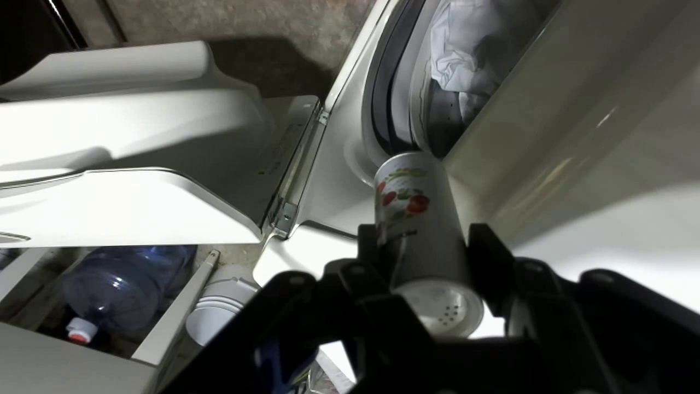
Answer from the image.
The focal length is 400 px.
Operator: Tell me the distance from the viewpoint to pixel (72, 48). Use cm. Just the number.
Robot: 121.2
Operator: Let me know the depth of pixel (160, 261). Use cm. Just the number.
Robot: 139.2
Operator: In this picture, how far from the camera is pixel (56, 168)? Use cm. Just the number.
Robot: 38.7
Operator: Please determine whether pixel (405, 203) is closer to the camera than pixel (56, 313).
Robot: yep
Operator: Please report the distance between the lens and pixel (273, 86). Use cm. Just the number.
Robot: 126.4
